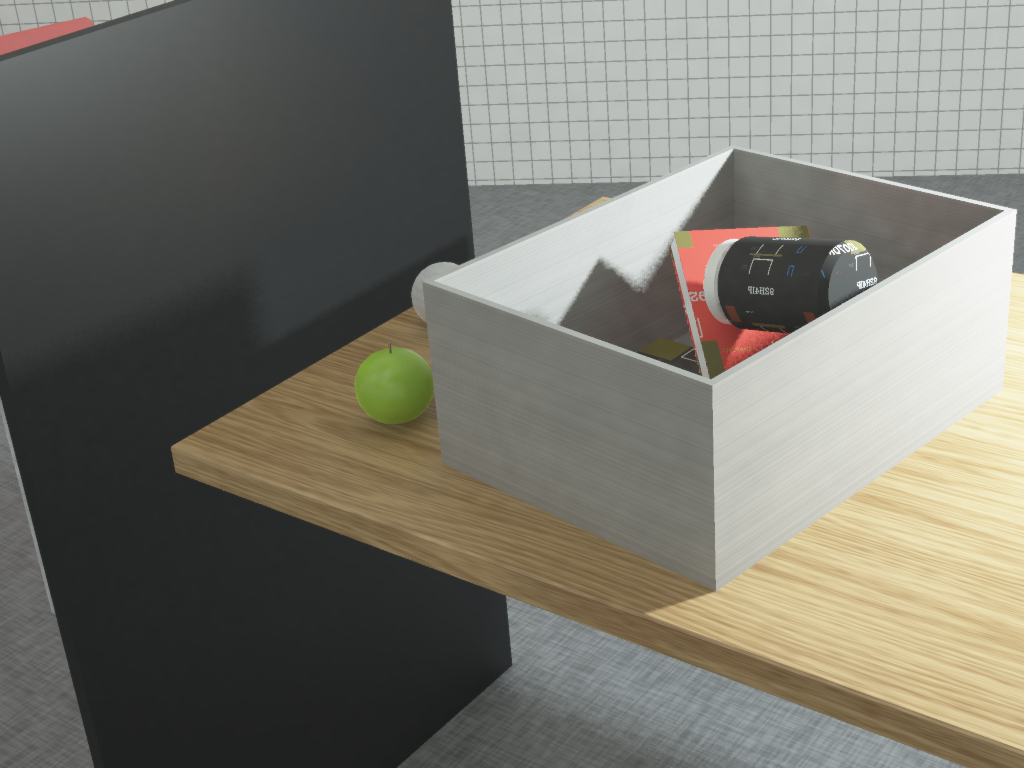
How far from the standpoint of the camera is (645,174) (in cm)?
421.0

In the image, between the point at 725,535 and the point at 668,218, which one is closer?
the point at 725,535

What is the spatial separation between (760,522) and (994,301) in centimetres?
32.7

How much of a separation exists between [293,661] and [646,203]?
0.838 meters

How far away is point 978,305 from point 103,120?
2.778 ft

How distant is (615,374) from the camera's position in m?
1.135

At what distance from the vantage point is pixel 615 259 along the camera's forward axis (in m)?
1.418

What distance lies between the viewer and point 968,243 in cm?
126.4

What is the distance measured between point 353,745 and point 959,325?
1130mm

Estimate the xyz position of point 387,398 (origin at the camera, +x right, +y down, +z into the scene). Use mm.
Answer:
(-109, 13, 1372)

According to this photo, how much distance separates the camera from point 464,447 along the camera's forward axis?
1309mm

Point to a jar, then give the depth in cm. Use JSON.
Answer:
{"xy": [784, 280], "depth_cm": 124.1}

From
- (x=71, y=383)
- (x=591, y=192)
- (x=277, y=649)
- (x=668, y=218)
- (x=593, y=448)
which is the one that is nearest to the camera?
(x=593, y=448)

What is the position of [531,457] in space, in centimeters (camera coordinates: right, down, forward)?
(1.6, 5.9, 124.6)

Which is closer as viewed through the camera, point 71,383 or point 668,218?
point 668,218

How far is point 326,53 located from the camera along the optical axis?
1765 millimetres

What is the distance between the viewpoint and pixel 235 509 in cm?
181.2

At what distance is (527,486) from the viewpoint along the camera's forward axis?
4.149 ft
